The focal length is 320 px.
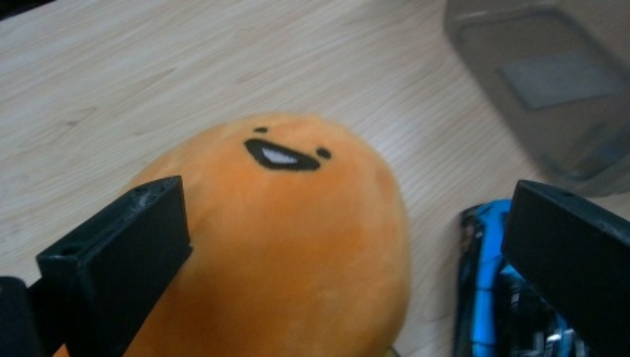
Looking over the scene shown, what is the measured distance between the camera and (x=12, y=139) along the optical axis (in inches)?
10.06

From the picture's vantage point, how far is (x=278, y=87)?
0.269 meters

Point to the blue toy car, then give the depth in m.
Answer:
[486, 298], 0.154 m

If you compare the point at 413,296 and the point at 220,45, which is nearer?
the point at 413,296

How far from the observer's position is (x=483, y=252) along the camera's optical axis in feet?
0.542

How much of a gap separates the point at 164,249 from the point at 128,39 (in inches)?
12.62

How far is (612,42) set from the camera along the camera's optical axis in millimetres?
277

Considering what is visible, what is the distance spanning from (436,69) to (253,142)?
0.211 m

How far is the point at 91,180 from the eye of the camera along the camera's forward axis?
231mm

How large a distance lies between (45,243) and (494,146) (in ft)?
1.015

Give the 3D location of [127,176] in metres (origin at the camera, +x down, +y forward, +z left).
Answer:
(-0.002, 0.231, 0.135)

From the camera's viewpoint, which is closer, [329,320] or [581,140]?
[329,320]

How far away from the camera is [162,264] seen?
2.94 inches

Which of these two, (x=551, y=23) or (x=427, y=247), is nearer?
(x=427, y=247)

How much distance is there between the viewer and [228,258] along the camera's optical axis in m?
0.087

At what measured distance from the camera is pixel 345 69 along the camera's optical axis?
0.275 metres

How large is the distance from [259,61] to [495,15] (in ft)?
0.748

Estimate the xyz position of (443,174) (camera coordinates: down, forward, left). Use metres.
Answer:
(-0.003, 0.218, -0.087)
